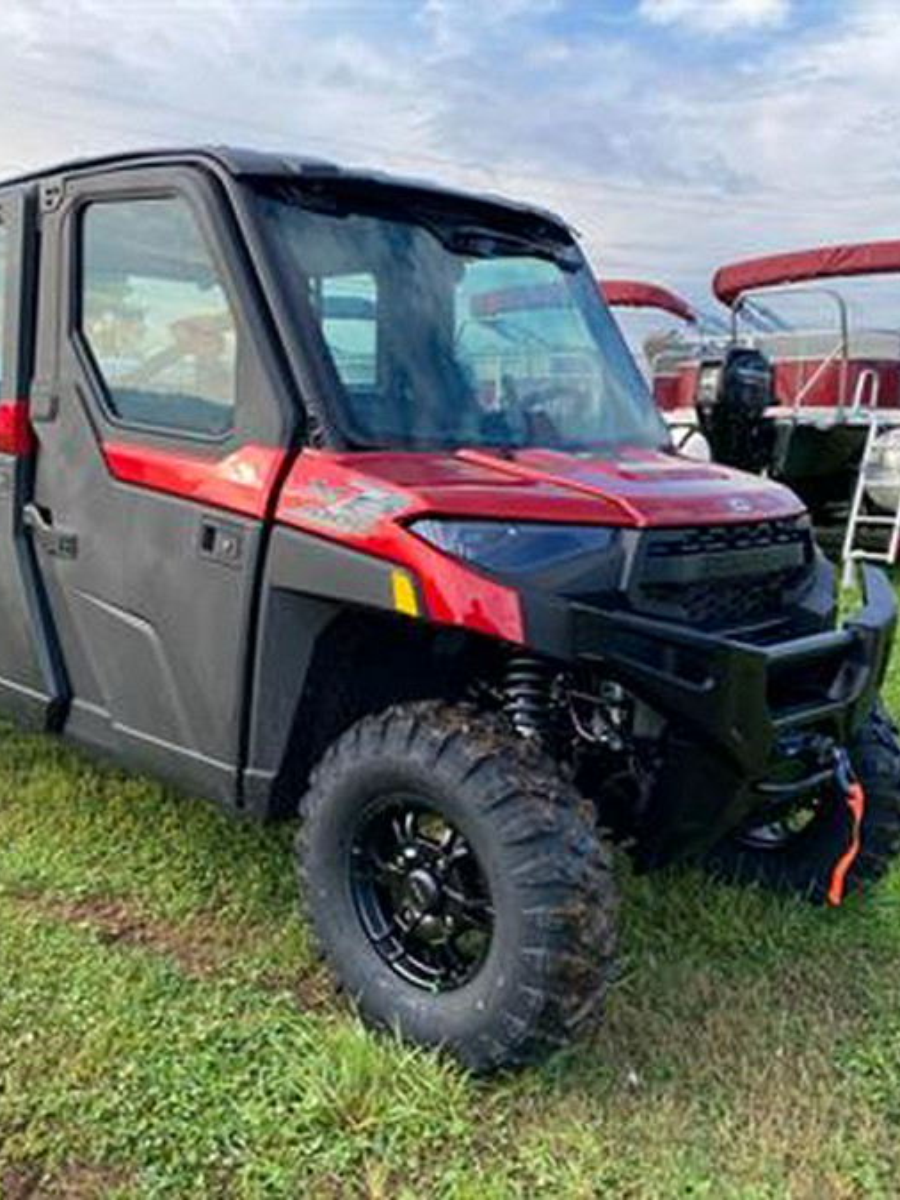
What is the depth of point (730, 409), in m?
3.758
